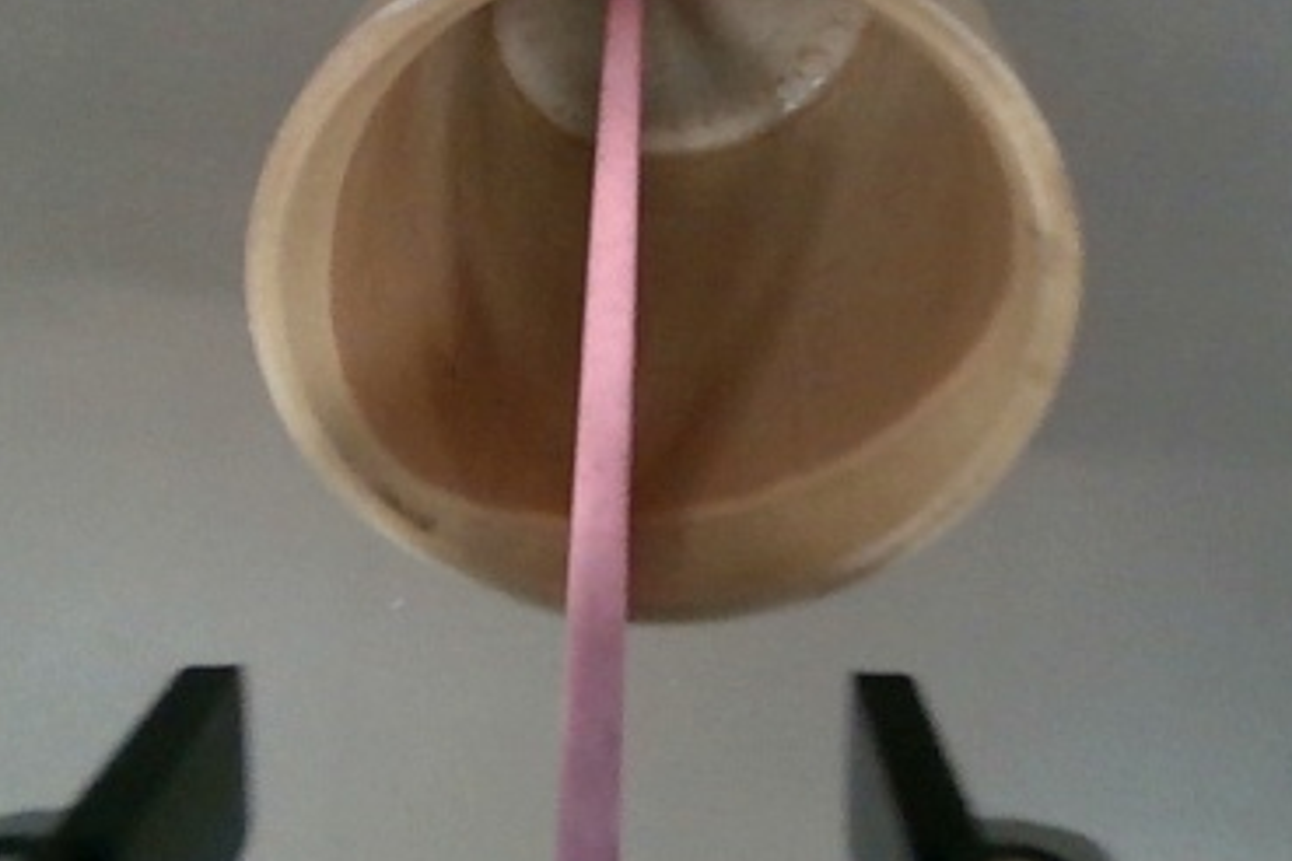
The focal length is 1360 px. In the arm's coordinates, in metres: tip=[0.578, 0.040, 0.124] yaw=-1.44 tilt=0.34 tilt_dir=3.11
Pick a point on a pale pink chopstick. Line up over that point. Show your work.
Pale pink chopstick: at (610, 442)
Spot straight below the gripper: (620, 258)
Offset right in the image ≈ 0.007 m
Offset up in the image ≈ 0.034 m, ignoring height (the point only appears below the landing spot because of the viewpoint)
Image right, in the arm's axes = (cos(yaw), sin(yaw)) = (cos(-1.44), sin(-1.44)) = (0.130, -0.991)
Image up, in the arm's axes = (-sin(yaw), cos(yaw)) = (0.991, 0.130)
Move = offset right · image right + offset up · image up = 0.007 · (0.130, -0.991) + 0.034 · (0.991, 0.130) = (0.035, -0.003) m
New position = tip + move = (0.578, 0.040) + (0.035, -0.003) = (0.613, 0.037) m
Distance to move = √(0.035² + (-0.003)²) = 0.035 m
Lined up already (within 0.02 m)? 0.035 ≥ 0.02, so no
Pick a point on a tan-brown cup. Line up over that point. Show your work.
Tan-brown cup: at (663, 309)
Spot straight below the gripper: (620, 258)
Offset right in the image ≈ 0.011 m
Offset up in the image ≈ 0.027 m, ignoring height (the point only appears below the landing spot because of the viewpoint)
Image right, in the arm's axes = (cos(yaw), sin(yaw)) = (cos(-1.44), sin(-1.44)) = (0.130, -0.991)
Image up, in the arm's axes = (-sin(yaw), cos(yaw)) = (0.991, 0.130)
Move = offset right · image right + offset up · image up = 0.011 · (0.130, -0.991) + 0.027 · (0.991, 0.130) = (0.028, -0.007) m
New position = tip + move = (0.578, 0.040) + (0.028, -0.007) = (0.606, 0.033) m
Distance to move = √(0.028² + (-0.007)²) = 0.029 m
Lined up already (within 0.02 m)? 0.029 ≥ 0.02, so no
